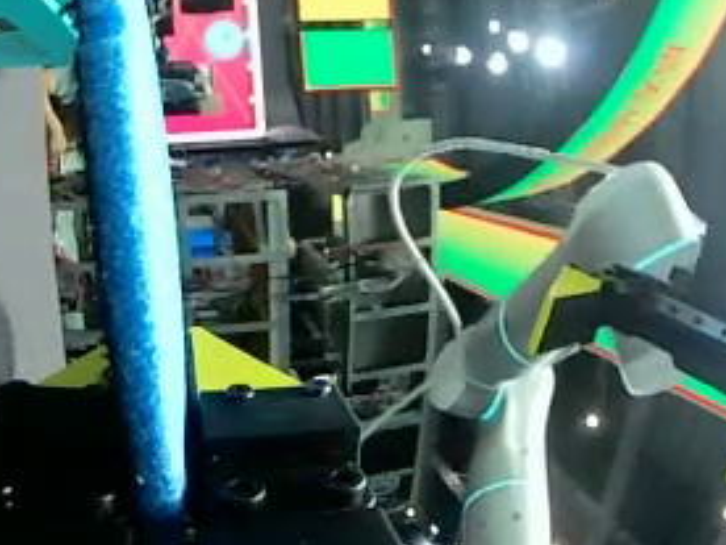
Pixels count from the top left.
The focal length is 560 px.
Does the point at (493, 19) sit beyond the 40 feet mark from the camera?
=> No
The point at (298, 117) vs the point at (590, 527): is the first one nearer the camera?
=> No
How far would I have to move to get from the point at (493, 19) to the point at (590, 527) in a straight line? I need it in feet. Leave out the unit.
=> 18.7
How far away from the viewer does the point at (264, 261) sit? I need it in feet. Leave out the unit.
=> 8.0
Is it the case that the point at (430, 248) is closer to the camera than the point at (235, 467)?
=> No
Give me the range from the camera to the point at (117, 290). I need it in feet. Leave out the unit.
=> 0.2
